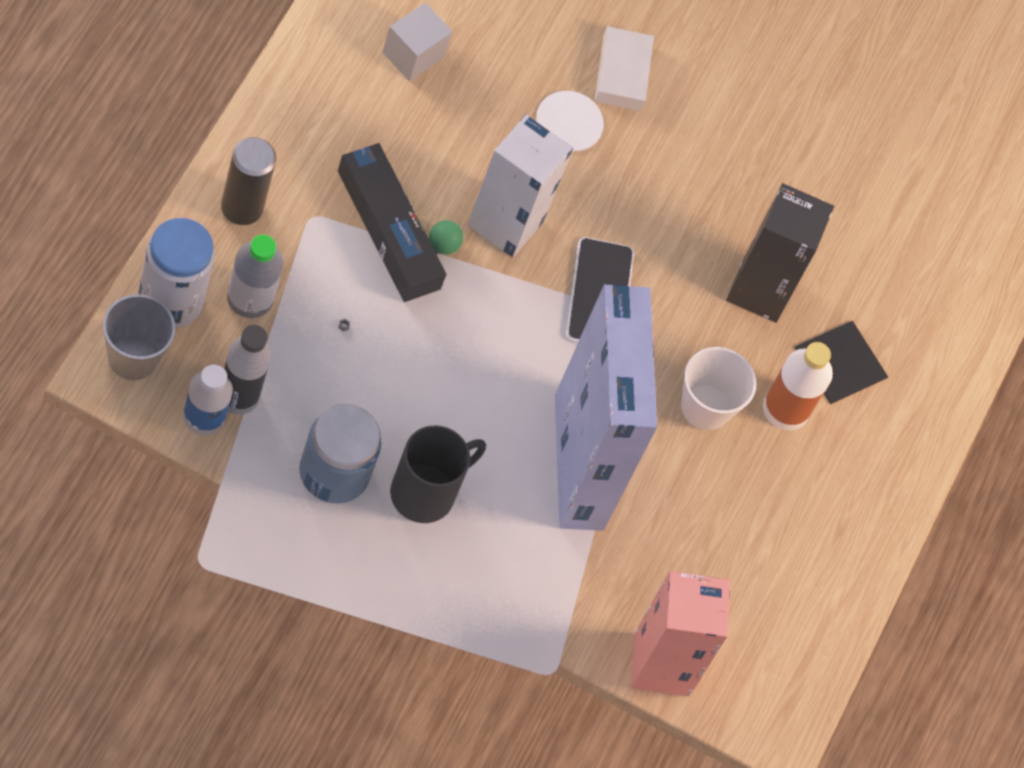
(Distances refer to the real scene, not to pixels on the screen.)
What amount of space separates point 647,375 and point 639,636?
0.339 meters

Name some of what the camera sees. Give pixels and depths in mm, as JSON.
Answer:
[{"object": "mug", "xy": [432, 472], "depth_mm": 4298}, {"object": "tile", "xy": [848, 362], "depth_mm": 4468}]

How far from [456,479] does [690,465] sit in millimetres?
338

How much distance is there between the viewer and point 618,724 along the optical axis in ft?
16.559

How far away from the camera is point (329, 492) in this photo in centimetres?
422.9

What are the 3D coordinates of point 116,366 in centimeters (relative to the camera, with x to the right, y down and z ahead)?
(-46.8, -2.1, 425.5)

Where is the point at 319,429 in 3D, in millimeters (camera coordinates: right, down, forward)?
(-224, 53, 4178)

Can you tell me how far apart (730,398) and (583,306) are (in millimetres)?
214

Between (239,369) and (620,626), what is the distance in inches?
21.44

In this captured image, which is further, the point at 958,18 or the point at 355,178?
the point at 958,18

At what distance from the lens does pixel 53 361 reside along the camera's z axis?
5131 mm

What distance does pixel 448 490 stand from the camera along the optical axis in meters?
4.195

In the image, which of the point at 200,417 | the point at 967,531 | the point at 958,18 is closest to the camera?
the point at 200,417

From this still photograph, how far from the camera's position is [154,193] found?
527.9 centimetres

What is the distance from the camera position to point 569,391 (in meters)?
4.286

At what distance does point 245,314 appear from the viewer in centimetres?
434.0

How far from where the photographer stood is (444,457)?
14.006ft

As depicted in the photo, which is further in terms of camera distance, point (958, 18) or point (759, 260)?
point (958, 18)
